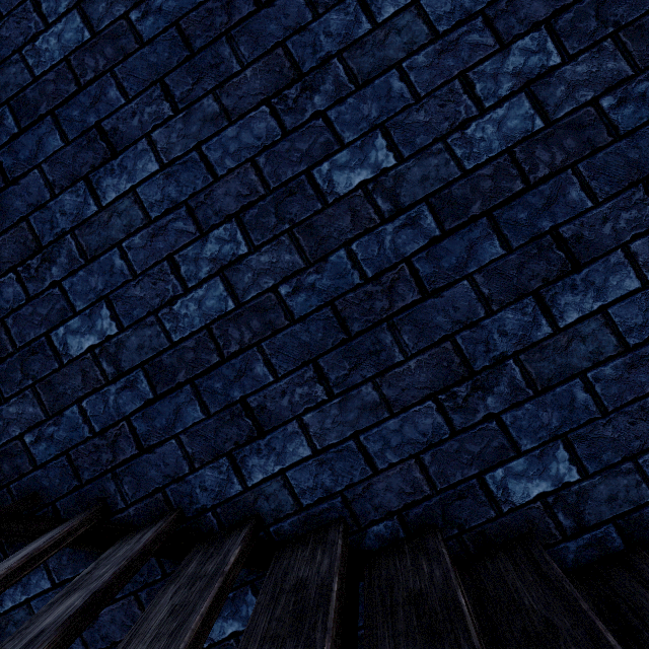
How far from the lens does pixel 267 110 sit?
4.80ft

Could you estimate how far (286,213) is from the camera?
1.46m

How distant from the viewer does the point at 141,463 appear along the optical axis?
155 centimetres

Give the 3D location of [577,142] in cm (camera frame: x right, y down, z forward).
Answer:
(102, -73, 130)

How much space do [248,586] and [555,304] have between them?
1.82m

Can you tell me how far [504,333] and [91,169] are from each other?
2.05m

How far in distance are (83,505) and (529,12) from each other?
297cm

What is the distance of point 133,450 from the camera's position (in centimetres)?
156

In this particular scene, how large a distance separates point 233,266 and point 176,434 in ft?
2.74

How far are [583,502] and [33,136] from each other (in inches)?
118

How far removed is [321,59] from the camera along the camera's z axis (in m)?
1.43

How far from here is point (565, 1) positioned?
131 centimetres

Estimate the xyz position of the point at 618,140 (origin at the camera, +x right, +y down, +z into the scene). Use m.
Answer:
(1.16, -0.73, 1.29)

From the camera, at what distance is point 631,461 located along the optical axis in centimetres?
129

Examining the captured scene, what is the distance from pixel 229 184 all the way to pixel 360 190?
0.60 m

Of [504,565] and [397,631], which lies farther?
[504,565]

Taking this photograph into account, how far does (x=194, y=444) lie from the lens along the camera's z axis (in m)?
1.52

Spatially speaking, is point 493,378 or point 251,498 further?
point 251,498

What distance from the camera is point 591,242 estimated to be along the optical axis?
1299 mm

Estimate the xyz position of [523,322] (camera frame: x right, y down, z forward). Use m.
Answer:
(0.82, -0.01, 1.33)

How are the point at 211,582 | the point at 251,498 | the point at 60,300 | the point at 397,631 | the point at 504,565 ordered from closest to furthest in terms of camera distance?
the point at 397,631, the point at 211,582, the point at 504,565, the point at 251,498, the point at 60,300

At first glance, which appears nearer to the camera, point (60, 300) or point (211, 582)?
point (211, 582)

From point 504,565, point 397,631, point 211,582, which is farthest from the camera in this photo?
point 504,565
